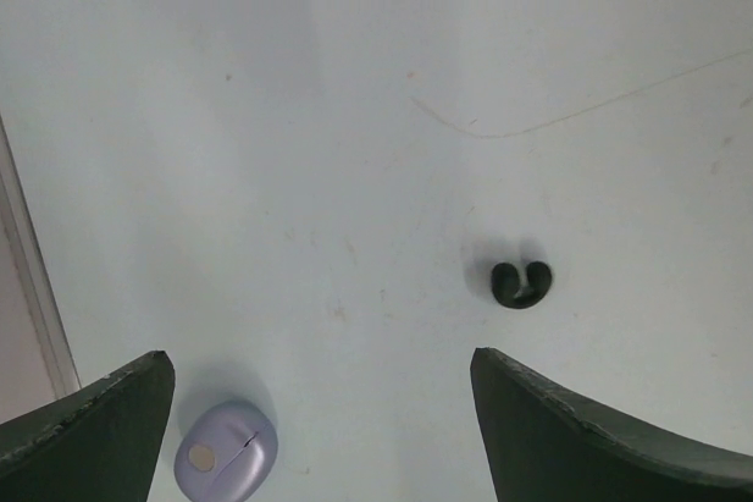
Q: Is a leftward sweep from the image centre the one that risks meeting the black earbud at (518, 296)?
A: No
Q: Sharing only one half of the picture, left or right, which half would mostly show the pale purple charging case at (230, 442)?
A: Left
